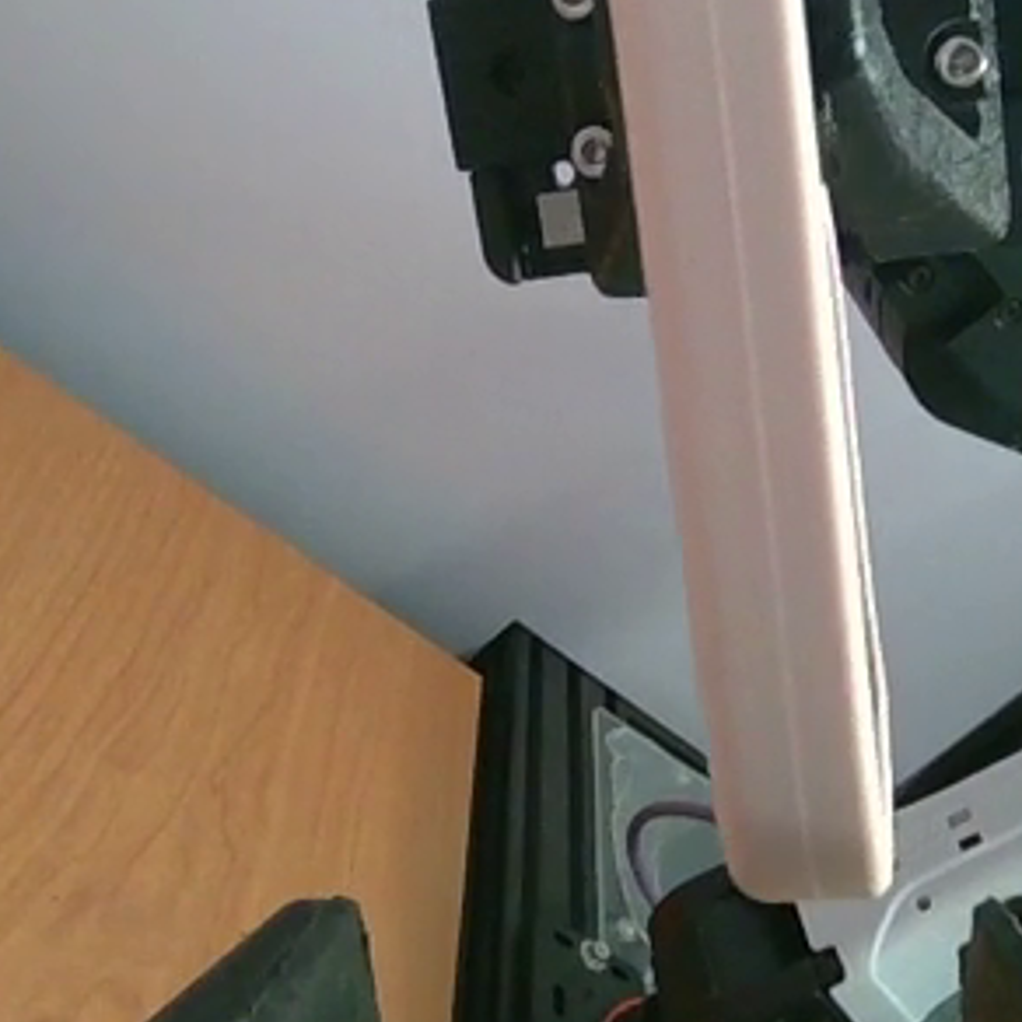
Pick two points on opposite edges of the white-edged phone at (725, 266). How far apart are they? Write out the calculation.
Physical size ~ 1.3 cm
Edge pixels: (645, 275), (833, 255)
Apparent size = sqrt((833 - 645)**2 + (275 - 255)**2) = 189 px
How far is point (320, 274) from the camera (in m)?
0.691
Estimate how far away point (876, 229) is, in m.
0.177
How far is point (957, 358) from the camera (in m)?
0.311
